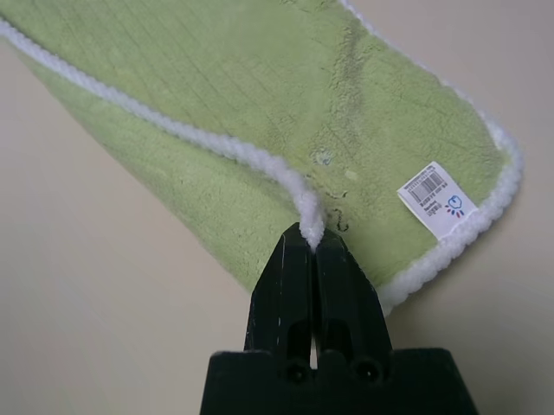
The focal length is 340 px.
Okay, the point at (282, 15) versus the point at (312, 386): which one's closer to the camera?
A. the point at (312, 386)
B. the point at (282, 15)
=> A
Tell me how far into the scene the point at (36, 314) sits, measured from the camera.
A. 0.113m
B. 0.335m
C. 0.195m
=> C
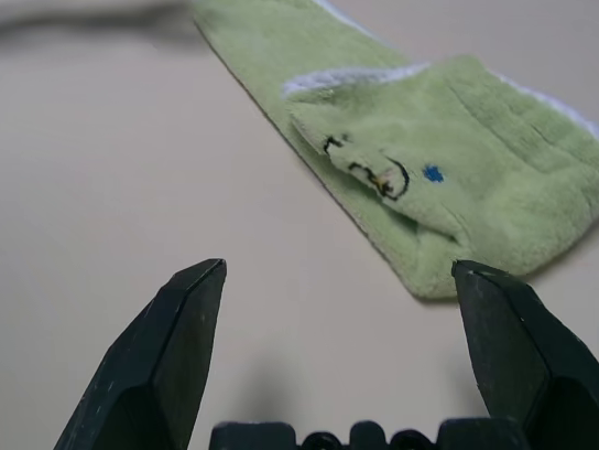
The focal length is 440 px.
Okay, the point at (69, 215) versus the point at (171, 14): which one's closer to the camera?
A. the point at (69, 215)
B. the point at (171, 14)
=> A
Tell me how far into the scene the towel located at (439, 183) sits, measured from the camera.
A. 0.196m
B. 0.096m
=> A
